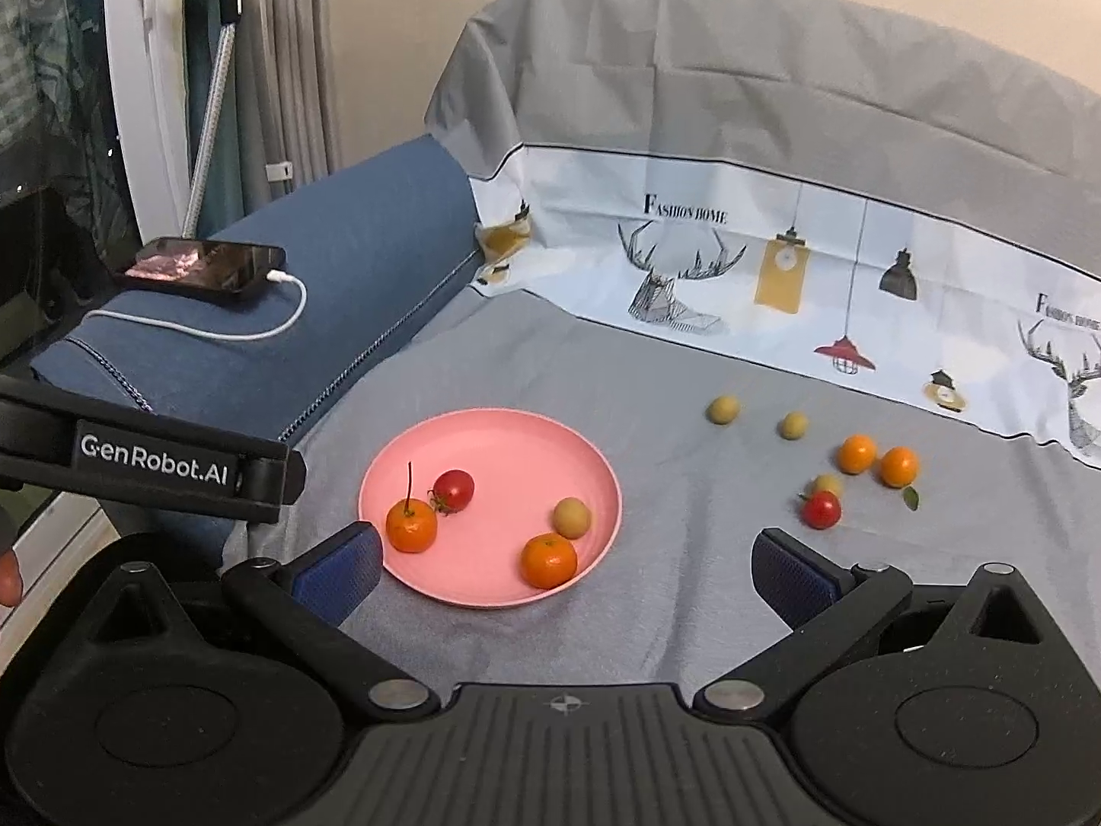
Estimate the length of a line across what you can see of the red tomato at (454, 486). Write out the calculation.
True size ≈ 3.6 cm
Edges: (442, 512), (463, 471)
Size in pixels = sqrt((463 - 442)^2 + (512 - 471)^2) = 46 px
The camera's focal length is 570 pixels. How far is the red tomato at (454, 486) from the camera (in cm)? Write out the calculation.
Depth = focal length * true size / size in pixels = 570 * 3.6 / 46 = 44.6 cm
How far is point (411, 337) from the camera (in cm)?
63.8
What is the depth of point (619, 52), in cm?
67.8
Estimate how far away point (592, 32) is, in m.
0.68
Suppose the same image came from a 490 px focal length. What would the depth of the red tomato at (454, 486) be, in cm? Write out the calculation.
Depth = focal length * true size / size in pixels = 490 * 3.6 / 46 = 38.3 cm
